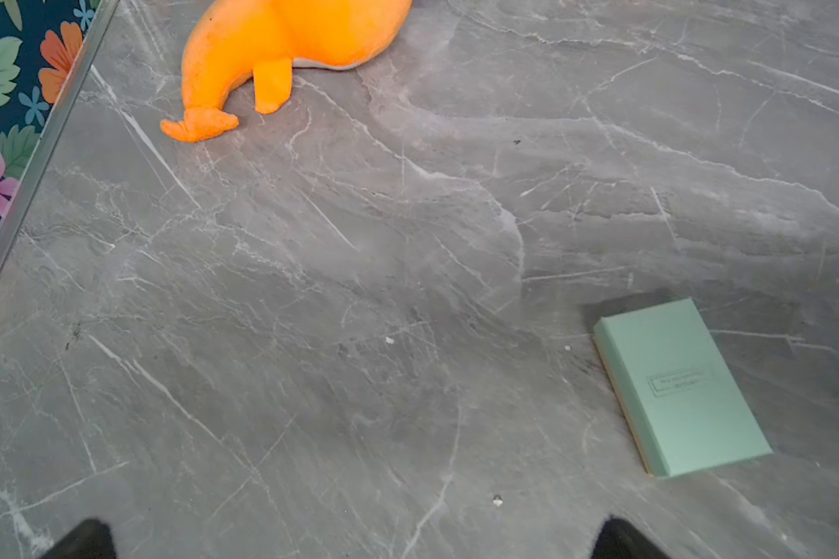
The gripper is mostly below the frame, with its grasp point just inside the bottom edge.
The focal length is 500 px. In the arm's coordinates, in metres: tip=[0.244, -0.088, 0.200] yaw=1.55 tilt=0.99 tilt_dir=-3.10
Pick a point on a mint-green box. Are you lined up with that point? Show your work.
Mint-green box: pixel (690, 419)
Spot straight below the gripper: (396, 556)
Error right in the image: about 0.155 m
Error up in the image: about 0.057 m
Image right, in the arm's axes = (cos(yaw), sin(yaw)) = (cos(1.55), sin(1.55)) = (0.021, 1.000)
Image up, in the arm's axes = (-sin(yaw), cos(yaw)) = (-1.000, 0.021)
Move = error right * image right + error up * image up = 0.155 * (0.021, 1.000) + 0.057 * (-1.000, 0.021) = (-0.054, 0.156) m
Target = tip + move = (0.244, -0.088) + (-0.054, 0.156) = (0.190, 0.068) m
Length of the move = sqrt((-0.054)^2 + 0.156^2) = 0.165 m
Lined up (within 0.02 m)? 0.165 >= 0.02, so no
